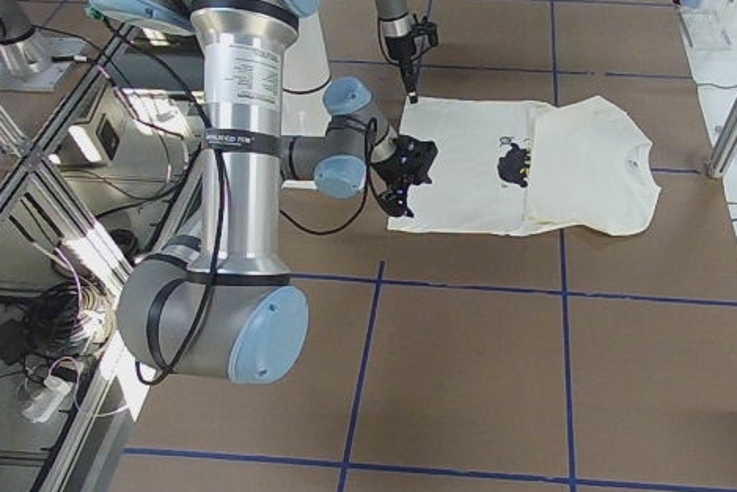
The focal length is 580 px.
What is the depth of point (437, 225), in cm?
133.5
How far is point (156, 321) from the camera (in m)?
0.655
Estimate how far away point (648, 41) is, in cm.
179.2
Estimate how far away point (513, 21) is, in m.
1.862
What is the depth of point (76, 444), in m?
1.794
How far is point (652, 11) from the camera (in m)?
1.893
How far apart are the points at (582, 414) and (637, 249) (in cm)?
43.6
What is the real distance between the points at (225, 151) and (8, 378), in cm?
182.9
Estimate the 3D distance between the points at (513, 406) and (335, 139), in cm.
56.9
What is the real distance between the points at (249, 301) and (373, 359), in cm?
52.1
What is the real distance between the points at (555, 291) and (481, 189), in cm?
33.7
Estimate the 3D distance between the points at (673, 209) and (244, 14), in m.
1.072
